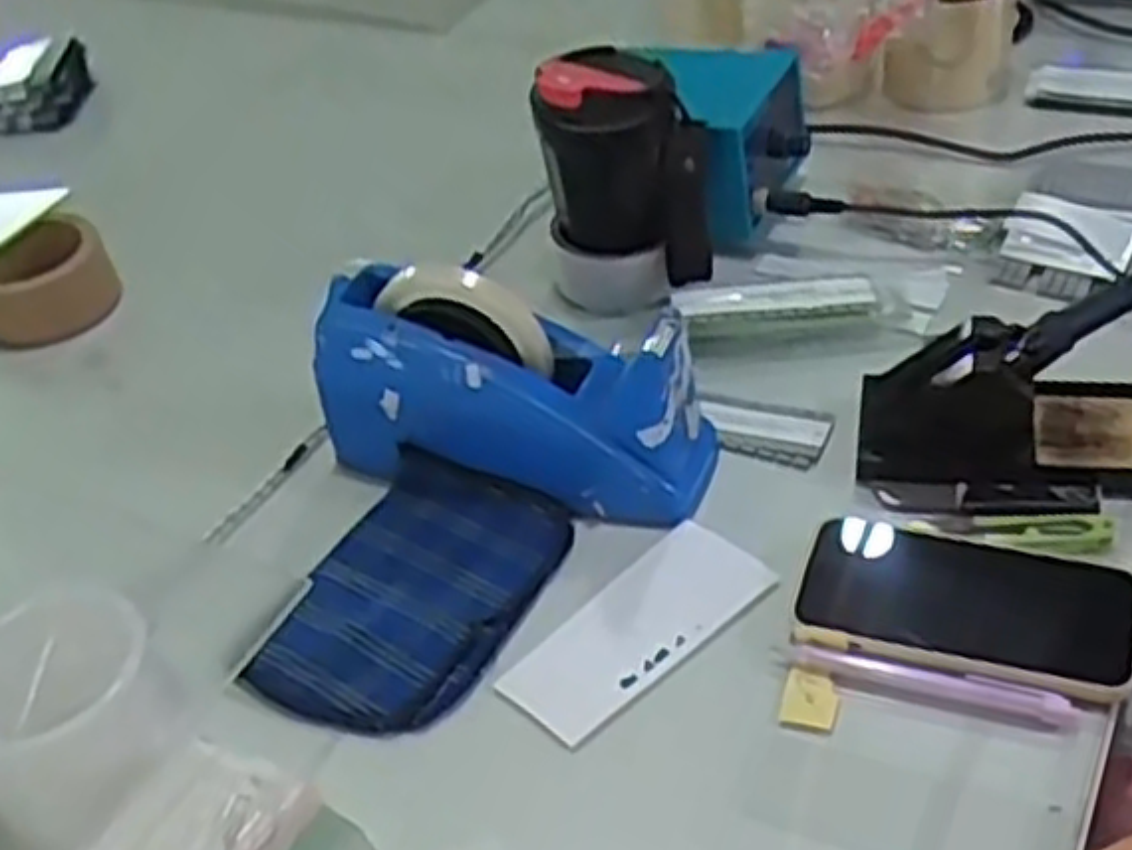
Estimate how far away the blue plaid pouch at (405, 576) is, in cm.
65.0
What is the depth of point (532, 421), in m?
0.652
